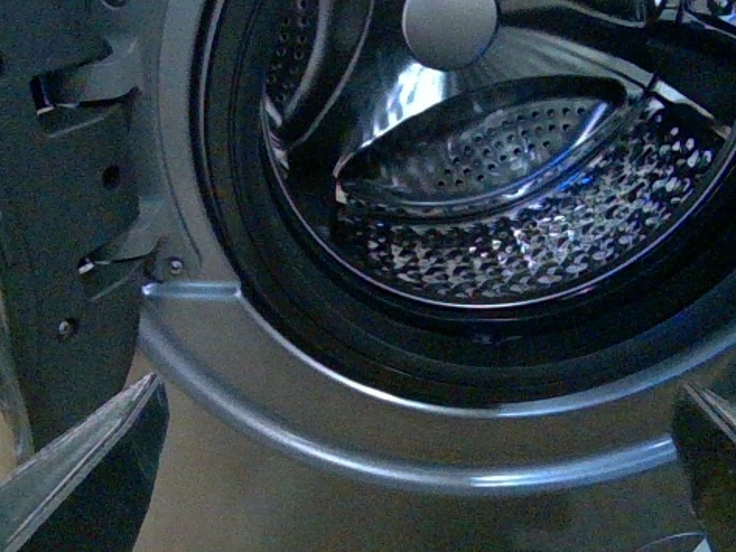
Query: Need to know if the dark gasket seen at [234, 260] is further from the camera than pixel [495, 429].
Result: No
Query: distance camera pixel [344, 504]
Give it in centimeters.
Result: 49.5 cm
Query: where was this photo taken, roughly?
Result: it's right in front of a front-loading laundry machine with its door open.
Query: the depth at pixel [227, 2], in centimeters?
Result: 29.0 cm
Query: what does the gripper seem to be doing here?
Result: reaching toward an open washing machine
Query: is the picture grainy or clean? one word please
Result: grainy
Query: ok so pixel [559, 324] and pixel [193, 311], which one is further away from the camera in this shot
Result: Pixel [559, 324]
